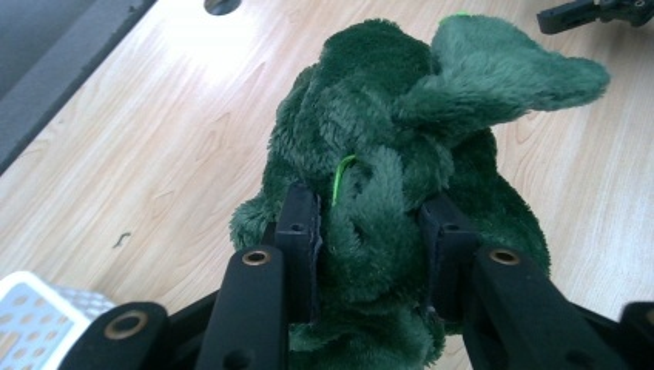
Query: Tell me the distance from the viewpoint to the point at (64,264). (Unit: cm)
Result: Approx. 31.6 centimeters.
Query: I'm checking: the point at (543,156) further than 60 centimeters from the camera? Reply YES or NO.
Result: NO.
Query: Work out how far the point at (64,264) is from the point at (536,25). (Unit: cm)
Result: Approx. 52.6 centimeters.
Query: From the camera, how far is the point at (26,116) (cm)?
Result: Approx. 101.5 centimeters.
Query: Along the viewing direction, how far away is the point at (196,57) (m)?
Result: Approx. 0.383 meters.
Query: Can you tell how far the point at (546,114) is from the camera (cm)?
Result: Approx. 30.8 centimeters.
